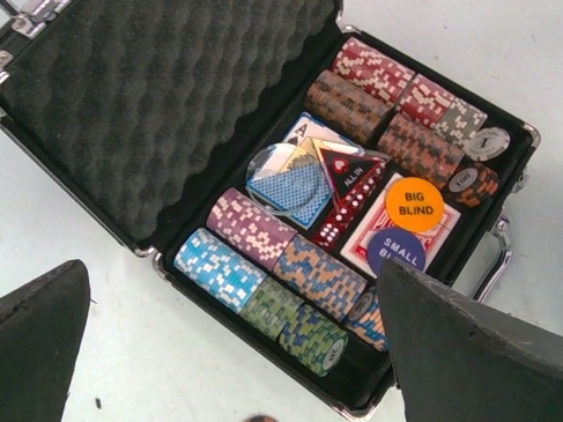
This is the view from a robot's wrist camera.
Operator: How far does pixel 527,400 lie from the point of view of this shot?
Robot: I'd estimate 7.7 centimeters.
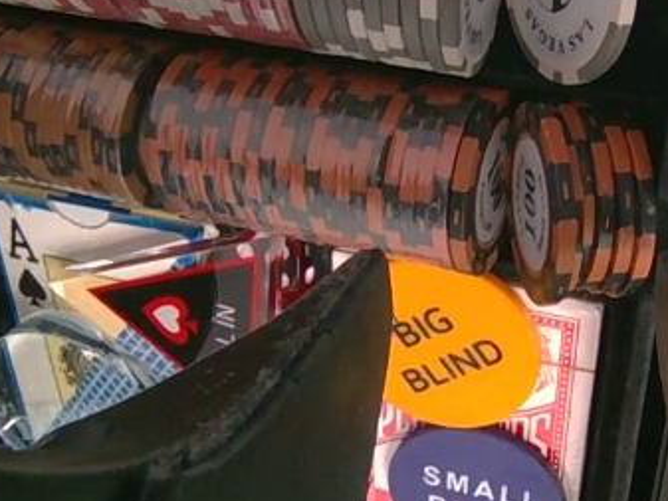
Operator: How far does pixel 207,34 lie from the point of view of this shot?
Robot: I'd estimate 19.1 centimeters.
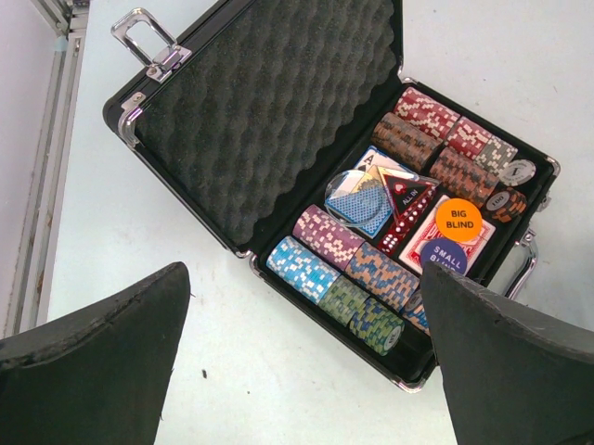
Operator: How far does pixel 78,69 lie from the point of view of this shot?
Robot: I'd estimate 57.3 centimeters.
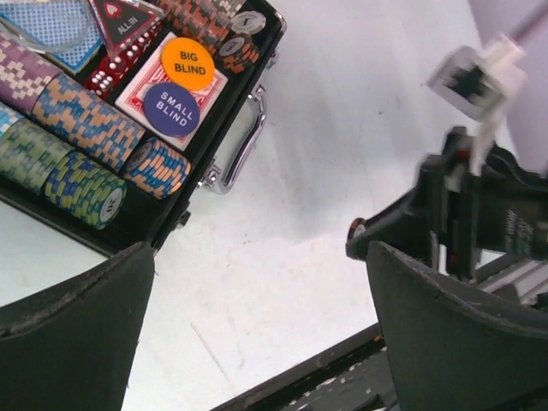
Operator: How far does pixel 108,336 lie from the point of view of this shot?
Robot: I'd estimate 10.4 centimeters.
